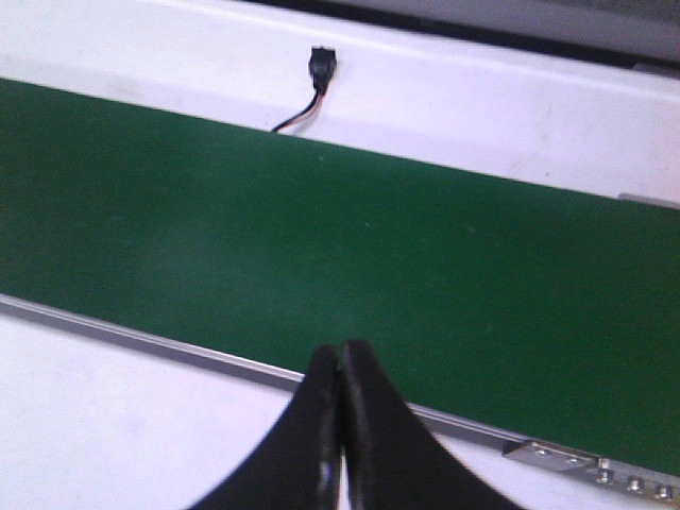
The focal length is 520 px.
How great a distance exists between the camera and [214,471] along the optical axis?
330mm

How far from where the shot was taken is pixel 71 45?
0.489m

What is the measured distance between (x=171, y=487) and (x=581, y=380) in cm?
24.9

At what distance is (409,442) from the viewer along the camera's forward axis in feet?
0.248

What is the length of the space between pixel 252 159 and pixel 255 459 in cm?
28.5

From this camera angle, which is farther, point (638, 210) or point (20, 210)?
point (20, 210)

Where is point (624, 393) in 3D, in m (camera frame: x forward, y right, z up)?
(0.271, 0.148, -0.077)

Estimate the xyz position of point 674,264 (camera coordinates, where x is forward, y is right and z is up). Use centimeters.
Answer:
(29.8, 19.0, -1.2)

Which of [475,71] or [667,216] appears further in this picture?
[475,71]

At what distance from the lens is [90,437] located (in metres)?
0.341

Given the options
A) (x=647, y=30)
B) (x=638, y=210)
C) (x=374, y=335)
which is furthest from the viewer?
(x=647, y=30)

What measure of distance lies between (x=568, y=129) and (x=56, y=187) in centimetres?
37.9

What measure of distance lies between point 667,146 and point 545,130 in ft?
0.300

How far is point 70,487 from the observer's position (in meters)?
0.329

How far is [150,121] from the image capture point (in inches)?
14.12

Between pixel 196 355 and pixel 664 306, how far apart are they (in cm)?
26.3

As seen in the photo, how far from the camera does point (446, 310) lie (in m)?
0.294

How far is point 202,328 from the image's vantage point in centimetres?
29.7

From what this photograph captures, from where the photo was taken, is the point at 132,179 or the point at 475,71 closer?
the point at 132,179

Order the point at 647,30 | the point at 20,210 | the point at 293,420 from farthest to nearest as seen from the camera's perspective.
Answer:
the point at 647,30 → the point at 20,210 → the point at 293,420

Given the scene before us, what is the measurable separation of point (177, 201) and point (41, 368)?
154mm

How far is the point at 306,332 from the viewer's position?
29.4cm

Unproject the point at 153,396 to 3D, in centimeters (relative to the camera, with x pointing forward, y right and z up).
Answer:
(35.0, -12.2, -10.2)
